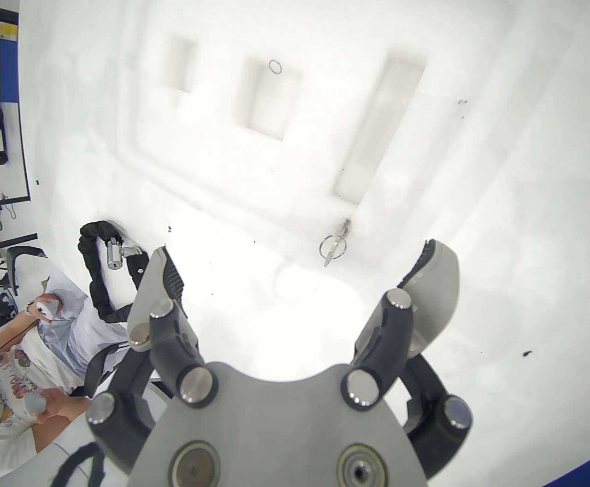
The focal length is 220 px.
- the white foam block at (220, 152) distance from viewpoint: 191 millimetres
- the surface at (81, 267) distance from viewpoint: 447 millimetres
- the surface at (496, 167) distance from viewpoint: 141 millimetres
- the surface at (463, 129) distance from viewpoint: 124 millimetres
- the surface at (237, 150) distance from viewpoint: 186 millimetres
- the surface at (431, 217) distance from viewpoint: 150 millimetres
